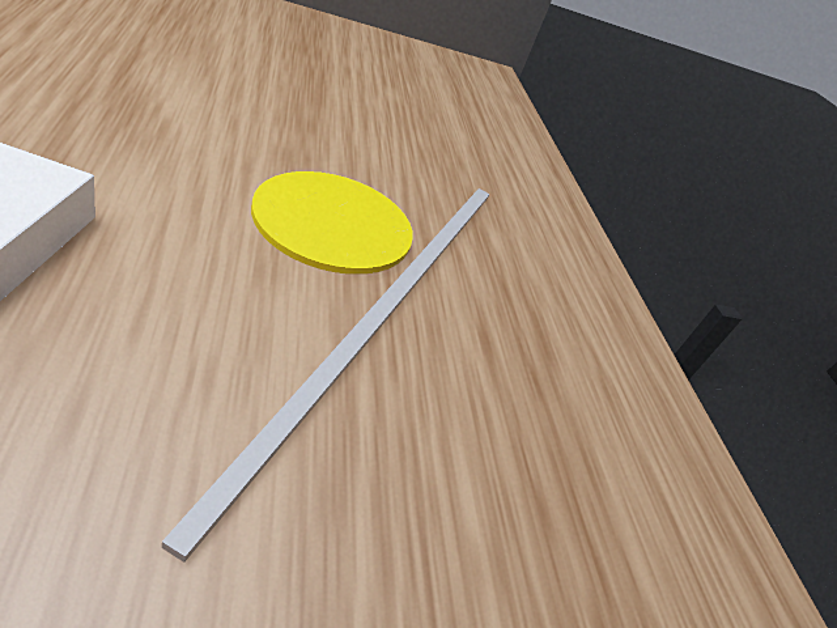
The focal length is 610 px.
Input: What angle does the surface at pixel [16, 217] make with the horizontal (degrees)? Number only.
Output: 0
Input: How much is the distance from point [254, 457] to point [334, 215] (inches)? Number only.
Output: 6.2
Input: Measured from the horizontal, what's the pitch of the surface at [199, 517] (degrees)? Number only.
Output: 0
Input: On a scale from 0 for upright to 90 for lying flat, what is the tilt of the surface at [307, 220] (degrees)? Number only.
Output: 90
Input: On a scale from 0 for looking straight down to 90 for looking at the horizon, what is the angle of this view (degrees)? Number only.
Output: 51
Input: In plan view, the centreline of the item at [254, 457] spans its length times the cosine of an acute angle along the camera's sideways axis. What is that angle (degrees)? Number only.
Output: 66
